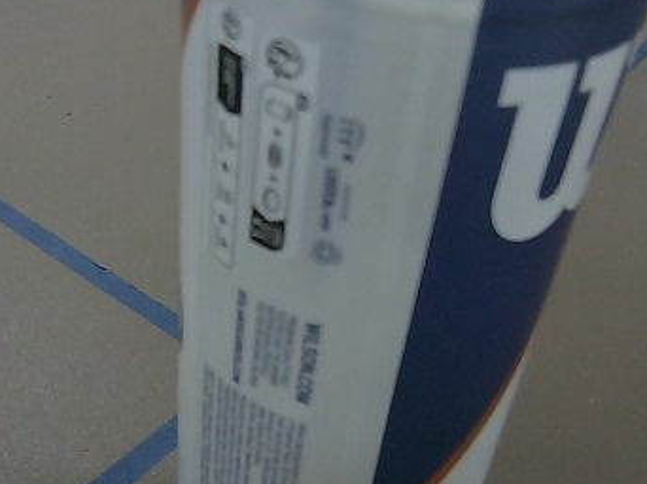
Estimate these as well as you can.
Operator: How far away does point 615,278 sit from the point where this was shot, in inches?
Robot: 15.4 inches
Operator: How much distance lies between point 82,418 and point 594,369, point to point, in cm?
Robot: 19.5 centimeters
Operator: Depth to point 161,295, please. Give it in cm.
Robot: 35.3 centimeters
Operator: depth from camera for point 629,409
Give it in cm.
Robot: 33.2 centimeters
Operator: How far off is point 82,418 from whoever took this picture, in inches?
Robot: 11.9 inches
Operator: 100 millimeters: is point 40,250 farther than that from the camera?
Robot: yes
